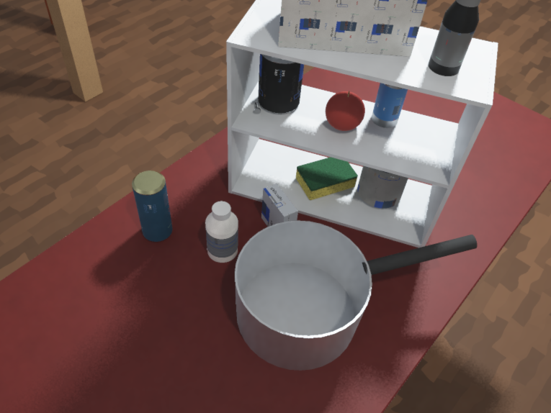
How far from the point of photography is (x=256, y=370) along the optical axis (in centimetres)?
78.4

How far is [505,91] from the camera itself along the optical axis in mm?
2487

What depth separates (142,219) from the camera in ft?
2.880

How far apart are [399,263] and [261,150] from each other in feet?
1.368

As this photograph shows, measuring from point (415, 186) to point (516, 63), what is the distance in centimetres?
197.4

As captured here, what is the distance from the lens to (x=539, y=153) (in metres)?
1.134

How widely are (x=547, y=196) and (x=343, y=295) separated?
5.024 feet

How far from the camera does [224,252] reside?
88.2cm

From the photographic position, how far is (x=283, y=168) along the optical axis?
1.049 meters

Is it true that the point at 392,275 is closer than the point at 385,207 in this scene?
Yes

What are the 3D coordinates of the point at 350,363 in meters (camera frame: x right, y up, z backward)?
(0.114, -0.240, -0.800)

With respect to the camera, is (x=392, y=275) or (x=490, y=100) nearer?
(x=490, y=100)

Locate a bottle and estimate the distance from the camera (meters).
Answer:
(222, 233), 0.842 meters

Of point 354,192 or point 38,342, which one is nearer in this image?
point 38,342

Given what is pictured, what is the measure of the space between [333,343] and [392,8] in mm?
465

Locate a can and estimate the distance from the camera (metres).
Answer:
[153,205], 0.844 metres

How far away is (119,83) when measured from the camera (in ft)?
7.713

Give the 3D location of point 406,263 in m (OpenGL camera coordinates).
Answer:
(0.196, -0.085, -0.782)

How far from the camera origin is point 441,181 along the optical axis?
826mm
